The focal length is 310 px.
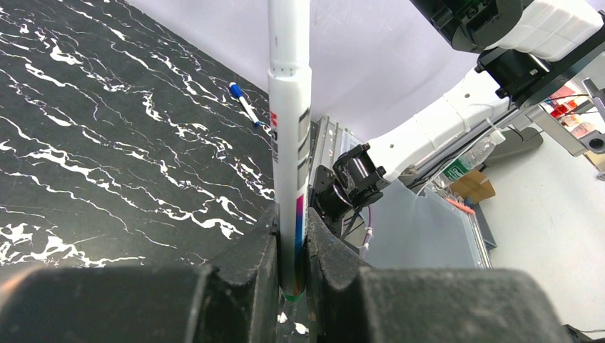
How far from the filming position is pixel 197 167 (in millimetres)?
479

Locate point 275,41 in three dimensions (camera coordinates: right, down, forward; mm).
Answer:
(-5, -29, 67)

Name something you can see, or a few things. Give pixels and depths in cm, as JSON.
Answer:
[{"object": "white-bodied pen", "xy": [289, 128], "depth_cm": 8.0}, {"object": "blue-tipped marker", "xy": [245, 104], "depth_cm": 62.9}]

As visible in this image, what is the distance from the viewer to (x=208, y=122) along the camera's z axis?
54.8 cm

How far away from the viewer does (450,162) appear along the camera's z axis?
77.4cm

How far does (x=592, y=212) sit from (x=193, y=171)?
2557 mm

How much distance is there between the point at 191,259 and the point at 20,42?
1.294ft

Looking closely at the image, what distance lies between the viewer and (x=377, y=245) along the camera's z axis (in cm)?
60.9

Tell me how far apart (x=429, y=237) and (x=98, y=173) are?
0.686 meters

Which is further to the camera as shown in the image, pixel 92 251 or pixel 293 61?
pixel 92 251

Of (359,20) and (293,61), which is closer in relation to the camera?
(293,61)

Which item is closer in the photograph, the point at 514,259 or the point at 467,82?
the point at 467,82

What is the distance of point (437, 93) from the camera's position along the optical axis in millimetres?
705

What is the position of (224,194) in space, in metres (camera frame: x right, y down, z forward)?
(-0.111, 0.031, 0.475)

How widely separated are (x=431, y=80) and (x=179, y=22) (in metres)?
0.574

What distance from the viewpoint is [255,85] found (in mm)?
715

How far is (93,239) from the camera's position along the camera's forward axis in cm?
34.0

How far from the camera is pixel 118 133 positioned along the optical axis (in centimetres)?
43.4
